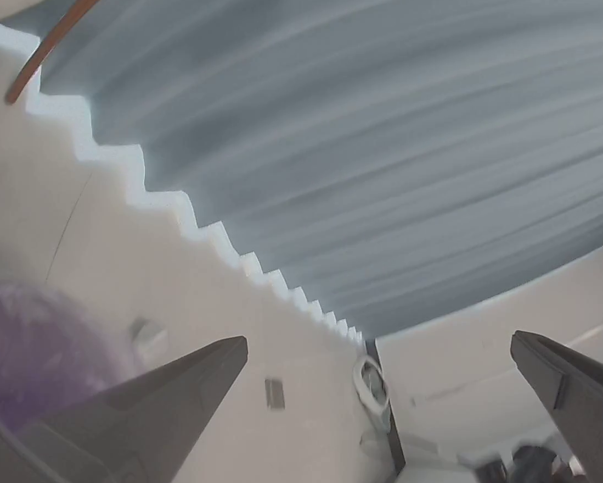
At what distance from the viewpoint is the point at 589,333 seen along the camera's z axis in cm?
126.4

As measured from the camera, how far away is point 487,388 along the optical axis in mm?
1566

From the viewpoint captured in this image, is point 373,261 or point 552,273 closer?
point 373,261

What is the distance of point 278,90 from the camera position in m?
0.58

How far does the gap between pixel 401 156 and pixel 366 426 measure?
5.306 feet

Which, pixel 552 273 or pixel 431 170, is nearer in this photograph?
pixel 431 170

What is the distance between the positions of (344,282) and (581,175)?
3.802 feet

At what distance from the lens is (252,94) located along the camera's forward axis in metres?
0.59

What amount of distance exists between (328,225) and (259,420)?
689 millimetres

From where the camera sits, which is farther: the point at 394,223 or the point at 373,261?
the point at 373,261

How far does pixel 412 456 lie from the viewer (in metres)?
1.66

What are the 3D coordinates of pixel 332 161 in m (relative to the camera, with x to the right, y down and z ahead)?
(0.078, -0.214, 0.742)

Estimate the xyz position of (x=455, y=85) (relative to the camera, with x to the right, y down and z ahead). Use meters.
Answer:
(0.345, -0.361, 0.529)

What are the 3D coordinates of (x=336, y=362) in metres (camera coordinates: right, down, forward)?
(0.180, 0.708, 1.613)

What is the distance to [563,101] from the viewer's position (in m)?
0.52

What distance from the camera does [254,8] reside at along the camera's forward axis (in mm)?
415

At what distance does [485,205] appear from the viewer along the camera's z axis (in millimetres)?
904

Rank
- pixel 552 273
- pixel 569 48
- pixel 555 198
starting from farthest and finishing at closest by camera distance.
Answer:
1. pixel 552 273
2. pixel 555 198
3. pixel 569 48

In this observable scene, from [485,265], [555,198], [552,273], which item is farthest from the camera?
[552,273]

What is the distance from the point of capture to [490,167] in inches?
29.47

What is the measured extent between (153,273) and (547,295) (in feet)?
7.37

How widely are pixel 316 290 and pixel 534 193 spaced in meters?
1.08

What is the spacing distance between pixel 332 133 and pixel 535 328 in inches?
76.73
